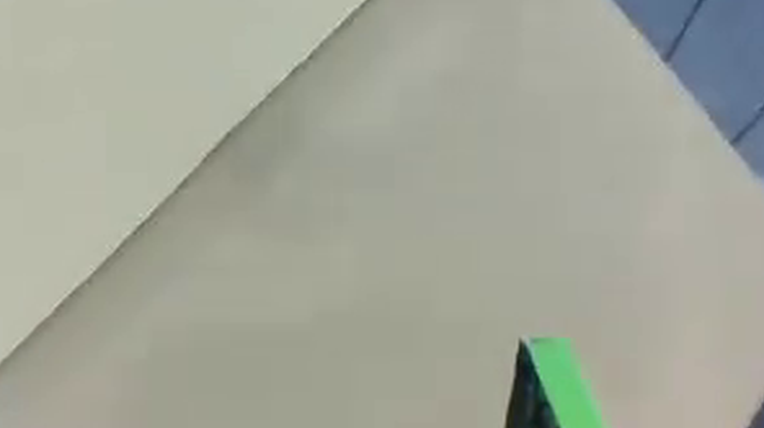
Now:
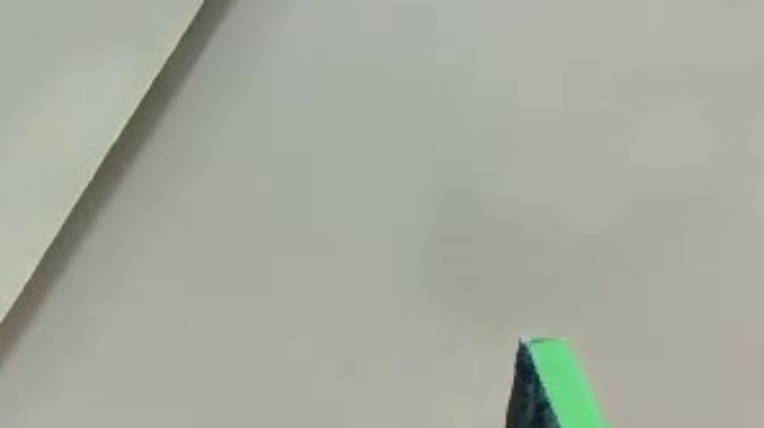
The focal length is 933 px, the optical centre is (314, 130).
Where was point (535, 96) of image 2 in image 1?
[484, 305]
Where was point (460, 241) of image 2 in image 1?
[377, 426]
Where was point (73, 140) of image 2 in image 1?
[46, 272]
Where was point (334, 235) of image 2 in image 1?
[267, 399]
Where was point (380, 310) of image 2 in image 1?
out of view
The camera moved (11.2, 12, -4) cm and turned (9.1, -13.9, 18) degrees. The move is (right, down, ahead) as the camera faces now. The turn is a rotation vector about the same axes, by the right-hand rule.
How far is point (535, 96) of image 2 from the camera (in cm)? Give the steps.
In image 1: (484, 305)
Lens distortion: small
Corrected for the turn = (484, 305) rotated by (-9.1, 13.9, -18) degrees = (822, 377)
Parallax in x = 822 - 535 = 287 px
Pixels from centre = 822 - 314 = 508 px
Depth = (focal length × move right - pixels from centre × move ahead) / parallax = (933 × 11.2 - 508 × (-4)) / 287 = (10449.6 - (-2032)) / 287 = 12481.6 / 287 = 43.5 cm
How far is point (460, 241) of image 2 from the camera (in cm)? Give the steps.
In image 1: (377, 426)
Lens distortion: too large to triangulate
Estimated depth ≈ 41.2 cm
